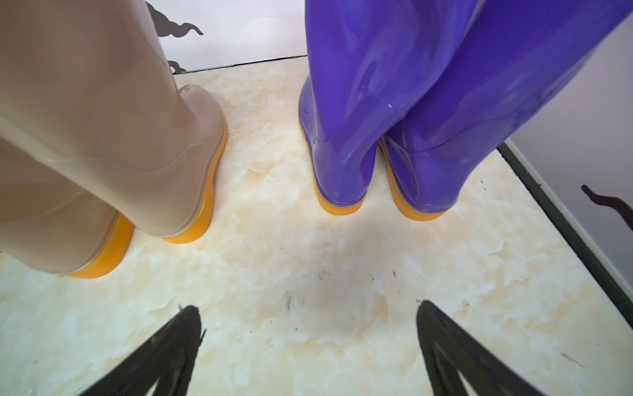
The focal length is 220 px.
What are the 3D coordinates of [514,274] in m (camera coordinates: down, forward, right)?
(0.078, 0.222, 0.207)

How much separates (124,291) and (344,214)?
0.254m

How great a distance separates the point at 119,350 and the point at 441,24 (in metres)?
0.335

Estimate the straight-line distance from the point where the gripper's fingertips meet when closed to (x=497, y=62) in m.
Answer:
0.138

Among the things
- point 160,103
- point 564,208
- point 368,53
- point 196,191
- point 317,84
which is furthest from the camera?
point 564,208

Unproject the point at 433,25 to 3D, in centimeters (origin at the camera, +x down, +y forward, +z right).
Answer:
(-6.7, 9.7, 5.5)

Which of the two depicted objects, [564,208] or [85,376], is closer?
[85,376]

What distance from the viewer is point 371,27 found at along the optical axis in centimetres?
13.0

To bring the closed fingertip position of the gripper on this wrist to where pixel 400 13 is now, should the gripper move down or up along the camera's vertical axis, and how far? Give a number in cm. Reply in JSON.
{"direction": "up", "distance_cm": 13.3}

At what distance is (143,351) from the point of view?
70 mm

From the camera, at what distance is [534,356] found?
0.187m

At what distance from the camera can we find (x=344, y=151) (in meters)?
0.190

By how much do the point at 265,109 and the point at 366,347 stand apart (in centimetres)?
34.2

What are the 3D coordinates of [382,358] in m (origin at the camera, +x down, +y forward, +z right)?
(0.137, 0.194, 0.065)

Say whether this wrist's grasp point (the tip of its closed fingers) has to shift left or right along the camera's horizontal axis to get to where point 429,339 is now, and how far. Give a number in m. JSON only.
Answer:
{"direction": "right", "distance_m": 0.047}

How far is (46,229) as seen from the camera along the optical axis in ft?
0.647

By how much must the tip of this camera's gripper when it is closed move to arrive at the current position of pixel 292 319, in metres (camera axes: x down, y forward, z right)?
(0.066, 0.119, -0.015)

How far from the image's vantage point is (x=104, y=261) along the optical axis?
0.239 metres

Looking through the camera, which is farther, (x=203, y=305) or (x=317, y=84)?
(x=203, y=305)

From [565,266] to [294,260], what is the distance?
273 millimetres

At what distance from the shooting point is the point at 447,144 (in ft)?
0.527

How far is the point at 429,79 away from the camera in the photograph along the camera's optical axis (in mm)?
113

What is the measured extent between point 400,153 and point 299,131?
171 mm

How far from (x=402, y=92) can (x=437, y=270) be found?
0.599 feet

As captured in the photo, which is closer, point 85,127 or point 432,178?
point 85,127

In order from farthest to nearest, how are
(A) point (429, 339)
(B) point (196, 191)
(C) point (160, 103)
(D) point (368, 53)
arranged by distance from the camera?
1. (B) point (196, 191)
2. (C) point (160, 103)
3. (D) point (368, 53)
4. (A) point (429, 339)

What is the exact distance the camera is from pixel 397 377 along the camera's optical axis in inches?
7.33
